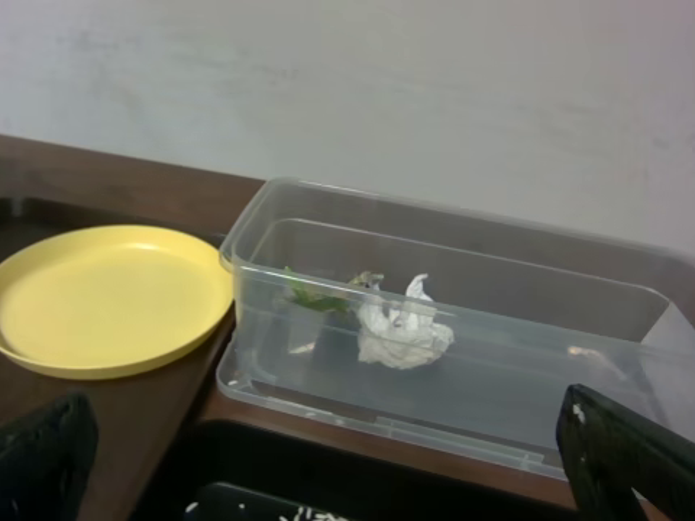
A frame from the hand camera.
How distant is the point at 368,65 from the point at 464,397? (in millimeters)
396
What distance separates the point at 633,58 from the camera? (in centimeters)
50.7
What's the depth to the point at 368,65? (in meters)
0.539
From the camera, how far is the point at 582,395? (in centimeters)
8.8
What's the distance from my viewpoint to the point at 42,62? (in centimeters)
57.9
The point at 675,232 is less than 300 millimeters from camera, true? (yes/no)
no
